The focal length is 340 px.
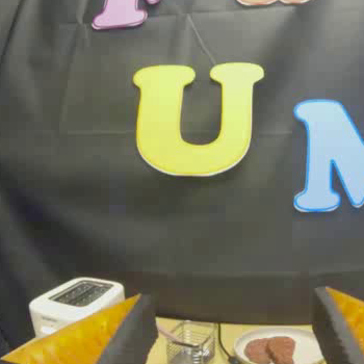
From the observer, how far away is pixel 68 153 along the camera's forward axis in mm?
930

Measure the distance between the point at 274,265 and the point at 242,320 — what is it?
0.208m

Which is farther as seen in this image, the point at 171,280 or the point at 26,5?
the point at 26,5

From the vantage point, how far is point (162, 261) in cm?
88.5

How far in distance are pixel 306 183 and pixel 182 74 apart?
1.593 feet

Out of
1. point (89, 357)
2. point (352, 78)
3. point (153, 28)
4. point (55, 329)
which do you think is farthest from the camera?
point (153, 28)

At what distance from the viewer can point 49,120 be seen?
954 mm

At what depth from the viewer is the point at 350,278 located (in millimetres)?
785

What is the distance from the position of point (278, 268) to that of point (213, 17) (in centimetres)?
86.6

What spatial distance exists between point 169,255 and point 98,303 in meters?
0.303

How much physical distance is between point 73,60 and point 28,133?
0.983 feet

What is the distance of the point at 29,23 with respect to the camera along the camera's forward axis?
1.029 m

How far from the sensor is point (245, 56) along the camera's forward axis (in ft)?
2.872

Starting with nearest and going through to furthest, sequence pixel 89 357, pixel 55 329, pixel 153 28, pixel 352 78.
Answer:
1. pixel 89 357
2. pixel 55 329
3. pixel 352 78
4. pixel 153 28

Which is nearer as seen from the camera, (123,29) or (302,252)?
(302,252)

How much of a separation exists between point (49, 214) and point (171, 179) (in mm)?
393

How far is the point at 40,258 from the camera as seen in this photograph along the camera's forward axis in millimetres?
941

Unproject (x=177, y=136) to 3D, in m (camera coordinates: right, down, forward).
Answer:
(-0.014, -0.137, 0.881)

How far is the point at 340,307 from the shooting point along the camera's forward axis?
0.124 meters

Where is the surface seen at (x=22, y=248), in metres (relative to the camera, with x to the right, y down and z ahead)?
(-0.505, 0.242, 0.946)

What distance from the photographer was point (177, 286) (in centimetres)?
88.0

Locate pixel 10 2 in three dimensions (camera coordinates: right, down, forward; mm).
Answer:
(-722, -773, 1015)

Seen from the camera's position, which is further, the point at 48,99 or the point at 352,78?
the point at 48,99
